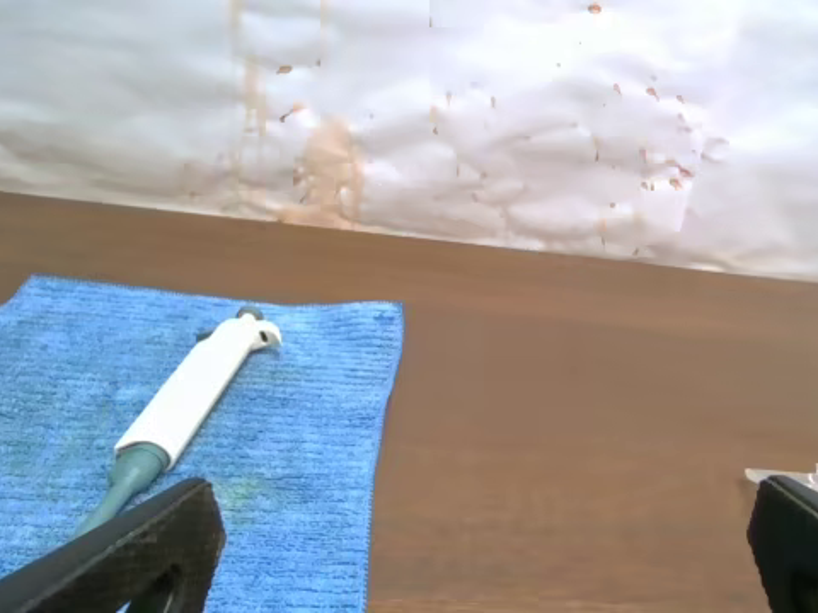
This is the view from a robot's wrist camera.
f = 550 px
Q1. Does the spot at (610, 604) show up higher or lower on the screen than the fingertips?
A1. lower

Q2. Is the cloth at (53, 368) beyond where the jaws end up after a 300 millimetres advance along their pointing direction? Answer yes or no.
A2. no

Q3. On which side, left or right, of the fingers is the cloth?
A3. left

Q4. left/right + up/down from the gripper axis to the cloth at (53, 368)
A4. left 284 millimetres, then down 118 millimetres

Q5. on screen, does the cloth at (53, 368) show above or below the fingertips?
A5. above

